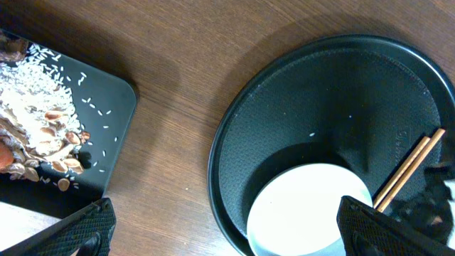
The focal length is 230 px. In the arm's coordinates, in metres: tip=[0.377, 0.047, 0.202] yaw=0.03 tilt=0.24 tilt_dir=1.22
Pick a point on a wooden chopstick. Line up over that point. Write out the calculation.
Wooden chopstick: pixel (409, 171)
Going straight down, the gripper lands at: (213, 116)
Gap right in the picture ≈ 0.295 m
Gap up in the picture ≈ -0.084 m
Picture right, in the arm's axes = (cos(yaw), sin(yaw)) = (cos(0.03), sin(0.03)) = (1.000, 0.030)
Picture up, in the arm's axes = (-sin(yaw), cos(yaw)) = (-0.030, 1.000)
Move = gap right × picture right + gap up × picture up = 0.295 × (1.000, 0.030) + (-0.084) × (-0.030, 1.000) = (0.298, -0.075) m
Target = tip + move = (0.377, 0.047) + (0.298, -0.075) = (0.675, -0.028) m
Distance to move = √(0.298² + (-0.075)²) = 0.307 m
Lined up before the move (within 0.02 m)? 0.307 ≥ 0.02, so no
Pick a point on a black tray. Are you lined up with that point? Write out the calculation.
Black tray: pixel (340, 106)
Going straight down, the gripper lands at: (213, 116)
Gap right in the picture ≈ 0.172 m
Gap up in the picture ≈ 0.014 m
Picture right, in the arm's axes = (cos(yaw), sin(yaw)) = (cos(0.03), sin(0.03)) = (1.000, 0.030)
Picture up, in the arm's axes = (-sin(yaw), cos(yaw)) = (-0.030, 1.000)
Move = gap right × picture right + gap up × picture up = 0.172 × (1.000, 0.030) + 0.014 × (-0.030, 1.000) = (0.172, 0.019) m
Target = tip + move = (0.377, 0.047) + (0.172, 0.019) = (0.549, 0.066) m
Distance to move = √(0.172² + 0.019²) = 0.173 m
Lined up (within 0.02 m)? 0.173 ≥ 0.02, so no
